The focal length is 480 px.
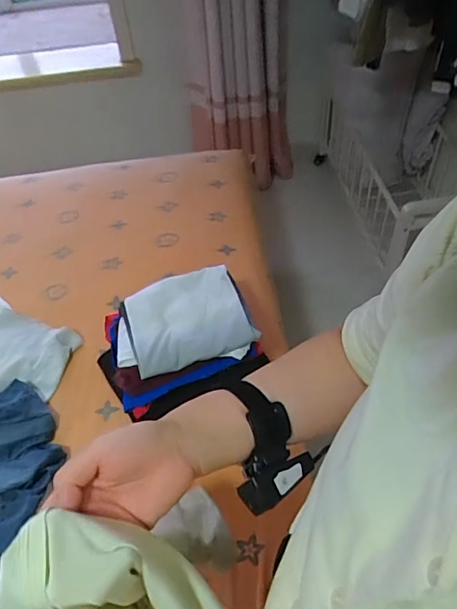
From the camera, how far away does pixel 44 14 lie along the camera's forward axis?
2.201 m

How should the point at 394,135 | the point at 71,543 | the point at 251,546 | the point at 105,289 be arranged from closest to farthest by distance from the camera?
the point at 71,543
the point at 251,546
the point at 105,289
the point at 394,135

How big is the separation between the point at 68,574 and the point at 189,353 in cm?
60.5

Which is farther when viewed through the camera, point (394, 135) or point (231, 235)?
point (394, 135)

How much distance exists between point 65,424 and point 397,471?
833mm

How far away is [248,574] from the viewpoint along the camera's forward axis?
0.792 meters

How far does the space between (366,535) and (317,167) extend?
1982 mm

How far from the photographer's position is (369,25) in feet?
3.511

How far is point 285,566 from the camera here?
0.348 meters

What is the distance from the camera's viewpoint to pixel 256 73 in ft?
6.014

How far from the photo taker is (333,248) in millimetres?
1780

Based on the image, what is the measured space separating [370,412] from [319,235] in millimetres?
1557

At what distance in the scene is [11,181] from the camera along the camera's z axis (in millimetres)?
1455

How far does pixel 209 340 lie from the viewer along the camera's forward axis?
91.1 cm

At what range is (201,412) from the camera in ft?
1.297

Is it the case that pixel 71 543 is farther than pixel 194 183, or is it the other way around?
pixel 194 183

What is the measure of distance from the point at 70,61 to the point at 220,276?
151.0cm

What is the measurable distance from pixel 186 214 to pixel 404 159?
91.5 cm

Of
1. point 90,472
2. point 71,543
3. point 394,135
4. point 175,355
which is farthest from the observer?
point 394,135

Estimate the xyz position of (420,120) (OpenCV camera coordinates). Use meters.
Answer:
(0.659, -0.633, 1.652)

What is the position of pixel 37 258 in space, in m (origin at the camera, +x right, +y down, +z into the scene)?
(-0.502, -0.122, 1.265)

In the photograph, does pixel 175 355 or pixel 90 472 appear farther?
pixel 175 355

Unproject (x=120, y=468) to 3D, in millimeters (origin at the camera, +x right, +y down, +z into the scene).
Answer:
(-80, 121, 355)
